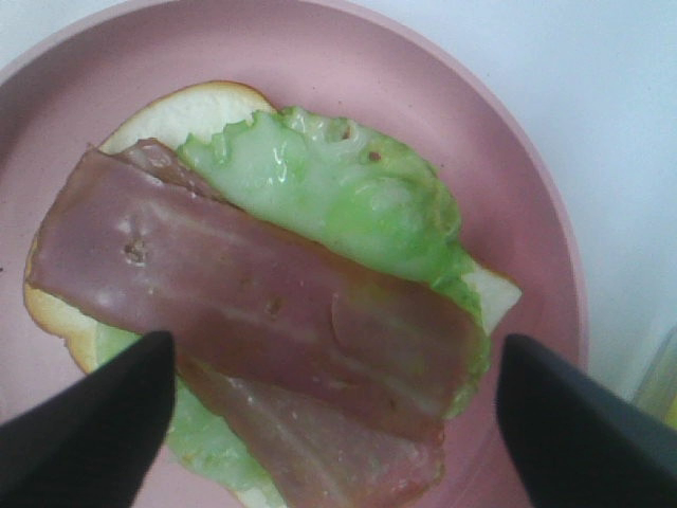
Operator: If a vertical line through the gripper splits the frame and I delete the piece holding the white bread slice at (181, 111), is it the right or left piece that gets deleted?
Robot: Left
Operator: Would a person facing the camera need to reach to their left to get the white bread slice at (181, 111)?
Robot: No
